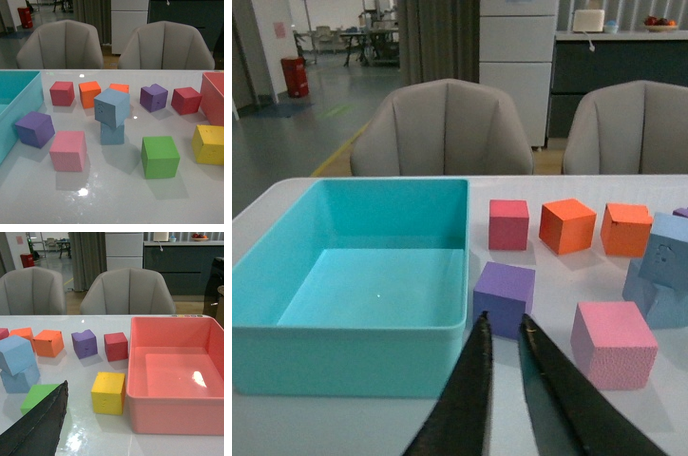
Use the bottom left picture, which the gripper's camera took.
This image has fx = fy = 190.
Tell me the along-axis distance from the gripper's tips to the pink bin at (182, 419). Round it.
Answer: 6 in.
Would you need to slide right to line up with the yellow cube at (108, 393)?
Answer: Nope.
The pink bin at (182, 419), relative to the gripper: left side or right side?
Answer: Right.
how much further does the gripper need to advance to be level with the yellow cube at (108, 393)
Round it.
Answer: 8 in.
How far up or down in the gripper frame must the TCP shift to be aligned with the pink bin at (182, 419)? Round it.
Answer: Down by 8 in.
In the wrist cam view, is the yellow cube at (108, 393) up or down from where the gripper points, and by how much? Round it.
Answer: Down by 8 in.
